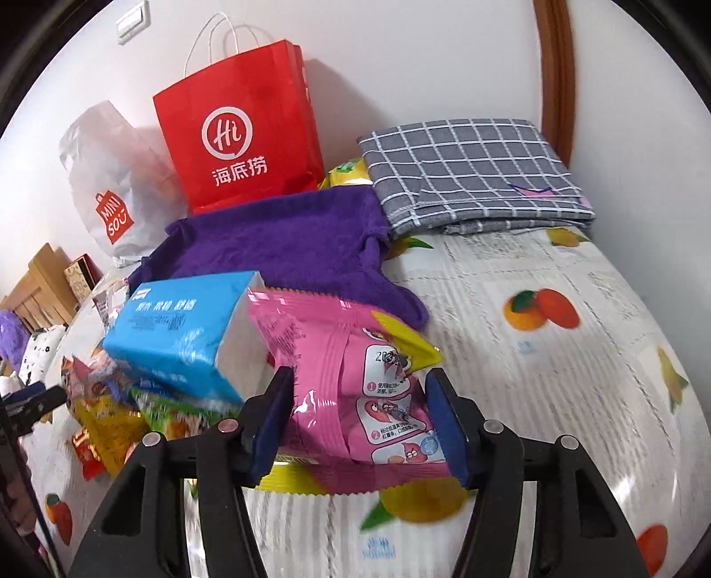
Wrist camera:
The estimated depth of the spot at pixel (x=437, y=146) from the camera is 15 inches.
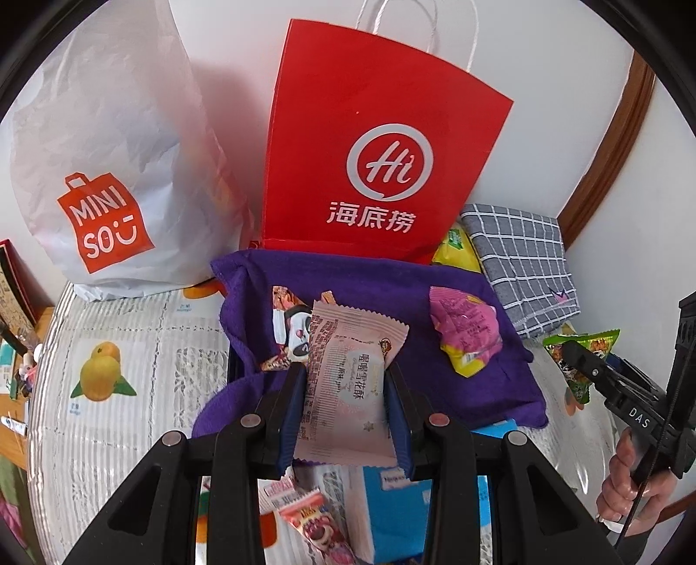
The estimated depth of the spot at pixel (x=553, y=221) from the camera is 18 inches.
